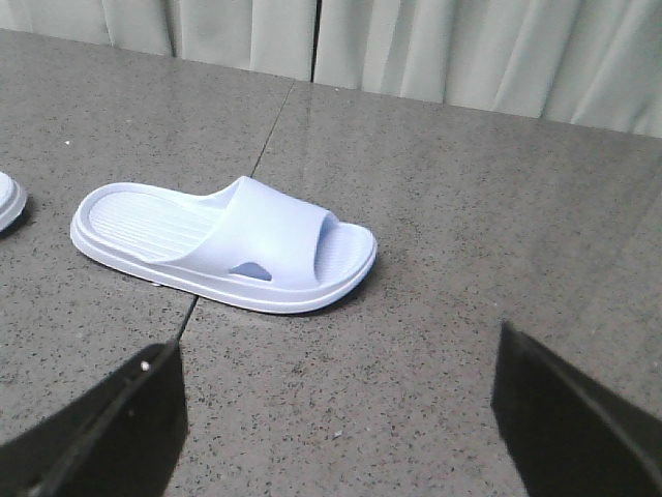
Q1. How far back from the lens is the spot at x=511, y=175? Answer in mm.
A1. 588 mm

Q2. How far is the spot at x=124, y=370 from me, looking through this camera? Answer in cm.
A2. 9.8 cm

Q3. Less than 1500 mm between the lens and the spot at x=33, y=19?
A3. yep

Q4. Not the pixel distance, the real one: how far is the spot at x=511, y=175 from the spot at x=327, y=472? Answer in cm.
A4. 41.6 cm

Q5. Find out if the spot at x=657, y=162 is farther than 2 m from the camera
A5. nope

